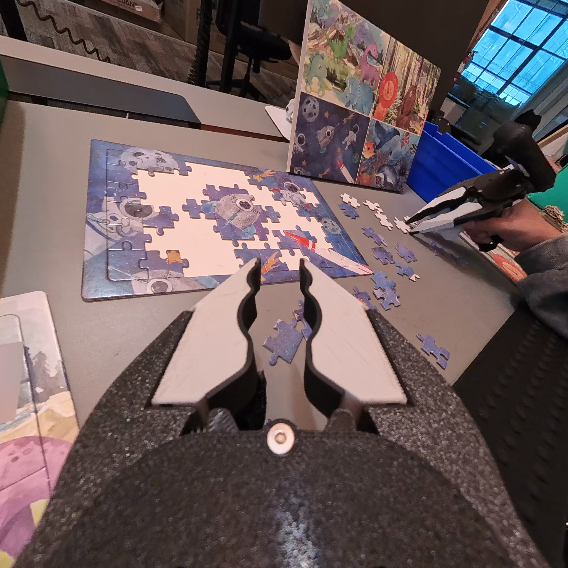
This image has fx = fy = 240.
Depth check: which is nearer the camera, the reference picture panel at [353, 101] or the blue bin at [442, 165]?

The reference picture panel

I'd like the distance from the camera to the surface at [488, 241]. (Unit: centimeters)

41.3 centimeters

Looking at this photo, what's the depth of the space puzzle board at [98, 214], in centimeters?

21.4 centimeters

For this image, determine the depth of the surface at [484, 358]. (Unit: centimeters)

27.8 centimeters

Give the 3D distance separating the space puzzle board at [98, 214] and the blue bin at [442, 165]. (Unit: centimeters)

62.4 centimeters

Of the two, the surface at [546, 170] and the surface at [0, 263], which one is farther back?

The surface at [546, 170]

